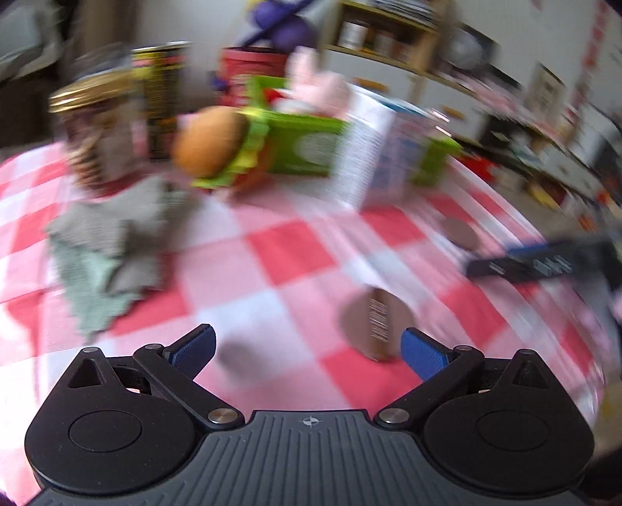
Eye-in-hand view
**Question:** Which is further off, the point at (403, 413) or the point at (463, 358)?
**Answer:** point at (463, 358)

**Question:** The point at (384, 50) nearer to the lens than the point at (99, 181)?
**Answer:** No.

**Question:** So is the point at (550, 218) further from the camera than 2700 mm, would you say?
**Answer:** No.

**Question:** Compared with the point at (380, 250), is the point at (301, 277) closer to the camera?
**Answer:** Yes.

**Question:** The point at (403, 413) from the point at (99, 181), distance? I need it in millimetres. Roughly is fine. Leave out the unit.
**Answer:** 290

